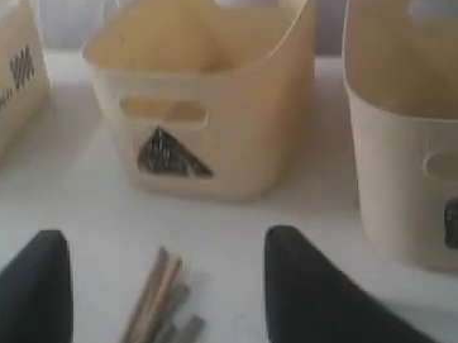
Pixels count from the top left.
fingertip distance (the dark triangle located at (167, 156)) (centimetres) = 42.5
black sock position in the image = not in the image
